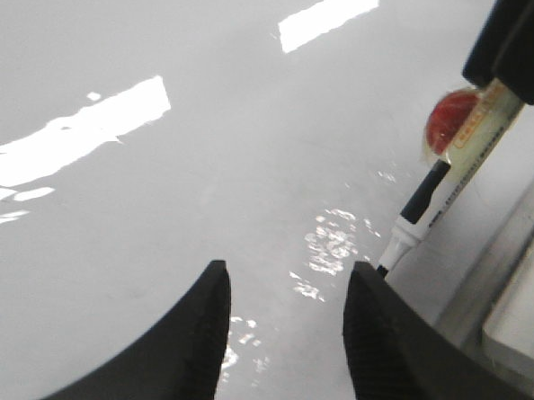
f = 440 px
Figure out the three-component gripper-frame offset to the marker at (498, 107).
A) 82 mm to the left / 33 mm up / 69 mm forward B) 82 mm to the left / 33 mm down / 69 mm forward C) 82 mm to the right / 33 mm down / 69 mm forward D) 82 mm to the right / 33 mm up / 69 mm forward
D
